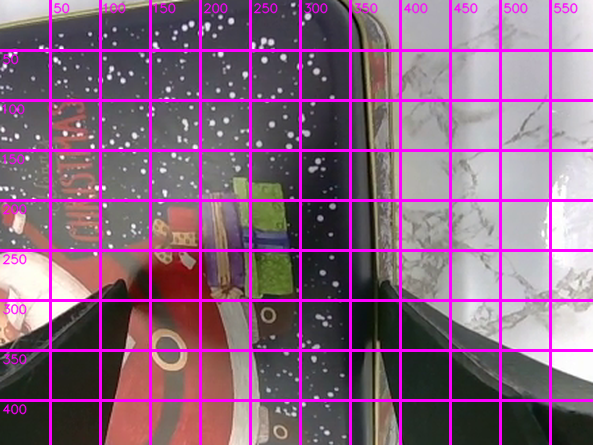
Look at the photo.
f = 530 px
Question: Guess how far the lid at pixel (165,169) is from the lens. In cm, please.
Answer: 13.5 centimetres

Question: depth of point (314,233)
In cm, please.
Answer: 12.9 centimetres

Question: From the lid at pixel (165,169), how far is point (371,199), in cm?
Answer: 5.3 centimetres

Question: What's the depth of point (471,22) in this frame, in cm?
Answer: 16.4 centimetres

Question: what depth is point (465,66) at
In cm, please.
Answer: 16.8 centimetres

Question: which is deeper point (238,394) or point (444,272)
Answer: point (444,272)

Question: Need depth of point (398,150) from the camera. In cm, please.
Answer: 18.1 centimetres

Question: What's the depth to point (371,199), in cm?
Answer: 13.2 centimetres

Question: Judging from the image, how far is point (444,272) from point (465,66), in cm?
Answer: 6.8 centimetres

